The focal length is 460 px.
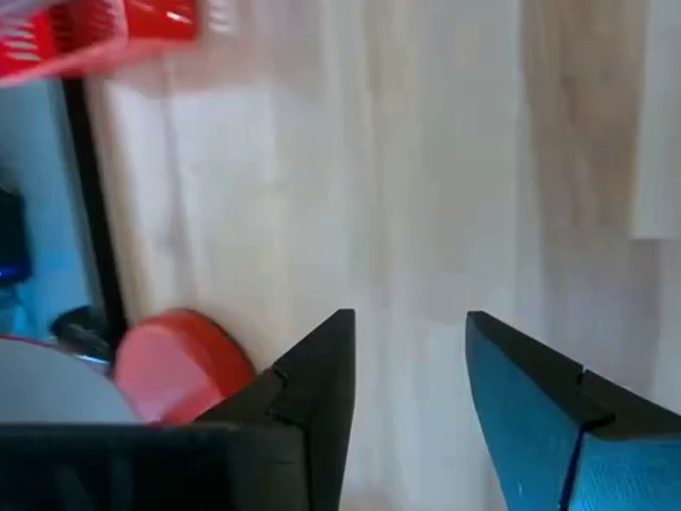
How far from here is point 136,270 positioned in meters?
0.374

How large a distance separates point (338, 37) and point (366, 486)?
0.255 m

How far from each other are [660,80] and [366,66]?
124mm

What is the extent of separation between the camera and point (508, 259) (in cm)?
20.1

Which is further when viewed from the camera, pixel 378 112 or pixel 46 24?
pixel 46 24

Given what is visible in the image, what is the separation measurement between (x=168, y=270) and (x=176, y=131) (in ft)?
0.338

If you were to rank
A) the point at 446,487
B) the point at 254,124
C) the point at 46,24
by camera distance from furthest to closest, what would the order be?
1. the point at 46,24
2. the point at 254,124
3. the point at 446,487

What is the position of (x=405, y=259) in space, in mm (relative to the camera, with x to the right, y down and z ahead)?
(33, 2, 232)

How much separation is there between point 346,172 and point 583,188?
4.50 inches

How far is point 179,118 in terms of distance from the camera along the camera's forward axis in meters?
0.307

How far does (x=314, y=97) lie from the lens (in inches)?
9.59

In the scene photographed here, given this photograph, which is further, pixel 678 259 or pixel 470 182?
pixel 470 182

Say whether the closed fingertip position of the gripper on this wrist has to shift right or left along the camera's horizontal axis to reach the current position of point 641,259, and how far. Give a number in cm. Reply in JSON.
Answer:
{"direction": "right", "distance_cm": 10.1}

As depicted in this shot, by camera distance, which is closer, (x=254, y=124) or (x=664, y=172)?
(x=664, y=172)

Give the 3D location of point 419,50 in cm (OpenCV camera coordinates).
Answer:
(3.6, -9.2, 20.6)

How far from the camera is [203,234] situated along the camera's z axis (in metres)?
0.318

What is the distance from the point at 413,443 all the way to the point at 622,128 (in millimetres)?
187

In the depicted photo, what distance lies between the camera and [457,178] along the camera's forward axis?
208 mm

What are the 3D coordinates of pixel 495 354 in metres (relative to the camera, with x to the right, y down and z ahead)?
(0.028, 0.018, 0.081)

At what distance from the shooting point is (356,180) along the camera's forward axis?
239mm

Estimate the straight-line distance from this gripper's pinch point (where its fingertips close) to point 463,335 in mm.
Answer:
123

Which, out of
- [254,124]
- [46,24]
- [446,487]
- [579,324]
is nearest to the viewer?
[579,324]

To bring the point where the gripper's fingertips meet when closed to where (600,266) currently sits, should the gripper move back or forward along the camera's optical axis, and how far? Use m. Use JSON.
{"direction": "forward", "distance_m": 0.072}

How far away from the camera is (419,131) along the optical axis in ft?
0.701

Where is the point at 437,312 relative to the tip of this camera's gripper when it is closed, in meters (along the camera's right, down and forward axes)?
(0.032, 0.009, 0.119)

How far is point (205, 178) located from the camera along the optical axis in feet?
1.001

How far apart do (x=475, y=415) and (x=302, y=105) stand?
18.5cm
